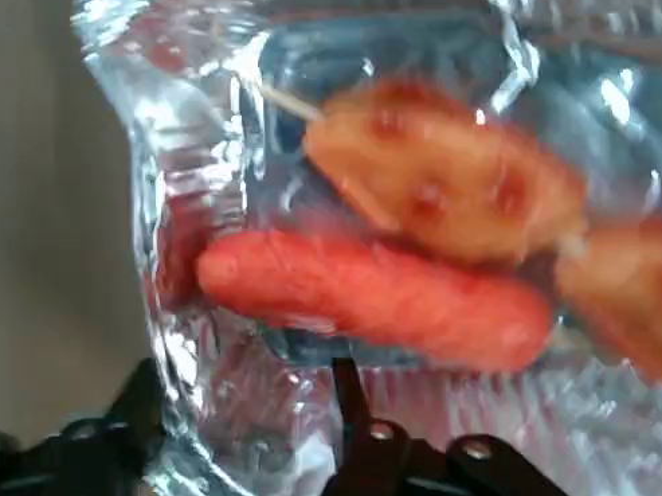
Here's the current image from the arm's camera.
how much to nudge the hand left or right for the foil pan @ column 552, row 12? It comes to 8.8 centimetres to the right.
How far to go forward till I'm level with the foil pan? Roughly 0.8 centimetres.
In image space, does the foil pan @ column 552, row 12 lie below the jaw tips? No.
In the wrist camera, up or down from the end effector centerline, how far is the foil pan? I'd say 10.9 centimetres up.
